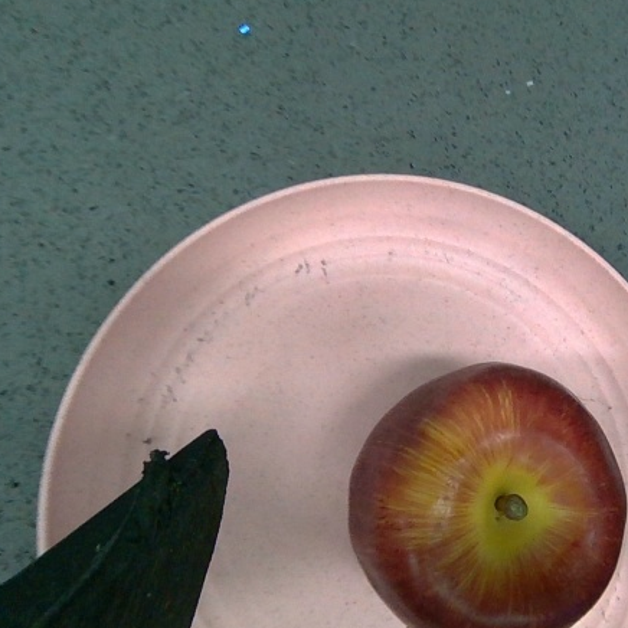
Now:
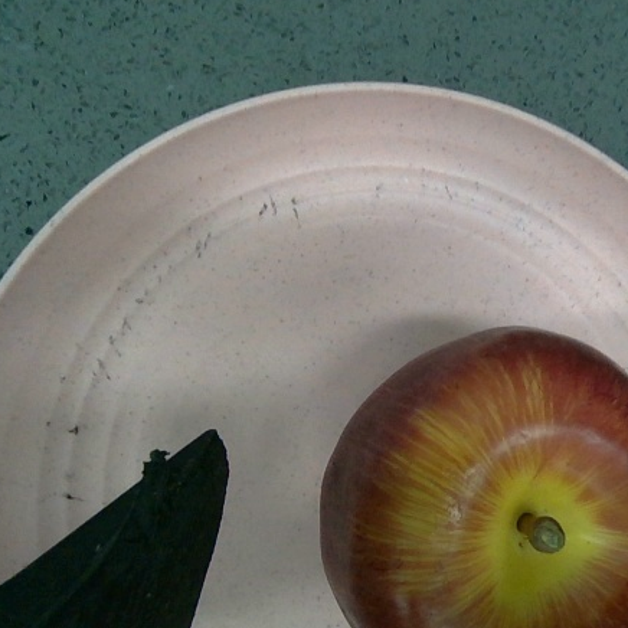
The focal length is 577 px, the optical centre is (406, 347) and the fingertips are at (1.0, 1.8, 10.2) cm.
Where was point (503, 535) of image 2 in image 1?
[484, 507]
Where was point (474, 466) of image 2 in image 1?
[464, 457]
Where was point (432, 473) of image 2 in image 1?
[435, 461]
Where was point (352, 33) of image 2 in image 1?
[370, 129]
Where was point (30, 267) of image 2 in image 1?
[124, 313]
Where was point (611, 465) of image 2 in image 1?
[560, 459]
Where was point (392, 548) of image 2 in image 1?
[406, 513]
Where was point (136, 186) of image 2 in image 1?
[204, 251]
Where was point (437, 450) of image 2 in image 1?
[438, 445]
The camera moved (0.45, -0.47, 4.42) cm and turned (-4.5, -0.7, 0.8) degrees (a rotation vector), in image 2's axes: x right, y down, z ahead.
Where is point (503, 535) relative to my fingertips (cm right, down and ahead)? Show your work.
Same point in image 1: (484, 507)
Lens distortion: small
With the camera's turn undone = (484, 507) rotated by (4.5, 0.7, -0.8) degrees = (492, 458)
Parallax in y = 458 - 535 = -77 px
Pixels from centre = 458 - 347 = 111 px
Depth = (focal length · move down - pixels from centre · move ahead) / parallax = (577 · (-0.47) - 111 · 4.42) / (-77) = (-271.19 - 490.62) / (-77) = -761.81 / (-77) = 9.9 cm
Right of the camera = (x - centre x) · depth / focal length = (503 - 406) · 9.9 / 577 = 1.7 cm
Down from the camera = (y - centre y) · depth / focal length = (535 - 347) · 9.9 / 577 = 3.2 cm
From the fingertips = (right, down, depth) - fingertips = (1.7, 3.2, 9.9) - (1.0, 1.8, 10.2) = (0.7, 1.4, -0.3) cm
Between the fingers? maybe
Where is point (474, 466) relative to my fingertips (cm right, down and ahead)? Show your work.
Same point in image 1: (464, 457)
Lens distortion: small
With the camera's turn undone = (464, 457) rotated by (4.5, 0.7, -0.8) degrees = (472, 410)
Parallax in y = 410 - 466 = -56 px
Pixels from centre = 410 - 347 = 63 px
Depth = (focal length · move down - pixels from centre · move ahead) / parallax = (577 · (-0.47) - 63 · 4.42) / (-56) = (-271.19 - 278.46) / (-56) = -549.65 / (-56) = 9.8 cm
Right of the camera = (x - centre x) · depth / focal length = (474 - 406) · 9.8 / 577 = 1.2 cm
Down from the camera = (y - centre y) · depth / focal length = (466 - 347) · 9.8 / 577 = 2.0 cm
From the fingertips = (right, down, depth) - fingertips = (1.2, 2.0, 9.8) - (1.0, 1.8, 10.2) = (0.2, 0.2, -0.4) cm
Between the fingers? yes
